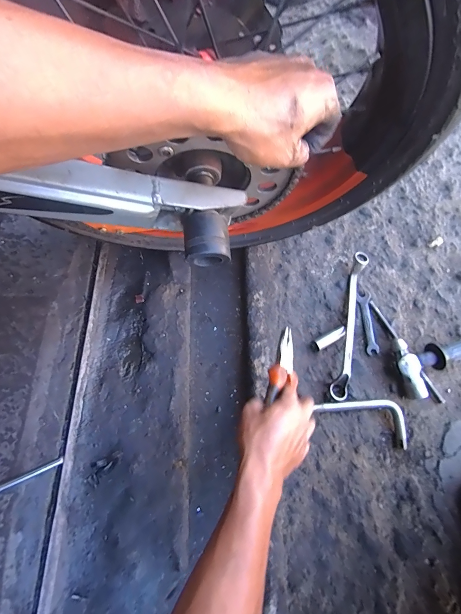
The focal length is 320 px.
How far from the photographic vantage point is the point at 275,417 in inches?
14.49

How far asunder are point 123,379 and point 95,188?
35.6 centimetres

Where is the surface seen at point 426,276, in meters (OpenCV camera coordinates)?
(0.404, -0.062, 0.652)

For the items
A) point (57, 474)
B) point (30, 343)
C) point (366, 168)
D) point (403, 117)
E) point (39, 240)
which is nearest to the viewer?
point (403, 117)

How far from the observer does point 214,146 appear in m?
0.306

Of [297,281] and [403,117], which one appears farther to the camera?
[297,281]

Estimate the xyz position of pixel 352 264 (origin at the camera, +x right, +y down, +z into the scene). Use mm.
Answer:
(248, -86, 642)

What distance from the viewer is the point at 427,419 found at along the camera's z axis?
1.820 ft

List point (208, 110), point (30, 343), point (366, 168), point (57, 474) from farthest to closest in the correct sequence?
point (30, 343) → point (57, 474) → point (366, 168) → point (208, 110)

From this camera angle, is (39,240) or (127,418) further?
(39,240)

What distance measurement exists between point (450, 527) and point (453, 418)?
168 millimetres

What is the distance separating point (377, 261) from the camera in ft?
2.137

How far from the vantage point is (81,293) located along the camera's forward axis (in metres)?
0.580

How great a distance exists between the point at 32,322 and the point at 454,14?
0.630 meters

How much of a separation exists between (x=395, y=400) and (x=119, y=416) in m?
0.477

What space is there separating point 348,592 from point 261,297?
1.520 feet

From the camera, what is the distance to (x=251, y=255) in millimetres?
631

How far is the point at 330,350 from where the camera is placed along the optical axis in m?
0.585

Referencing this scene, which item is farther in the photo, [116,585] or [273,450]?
[116,585]

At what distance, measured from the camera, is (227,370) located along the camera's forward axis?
584 millimetres

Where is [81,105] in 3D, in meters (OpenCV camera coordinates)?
(-0.078, -0.106, 0.166)

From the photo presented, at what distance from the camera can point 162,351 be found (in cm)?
56.3

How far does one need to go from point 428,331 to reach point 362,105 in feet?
1.448
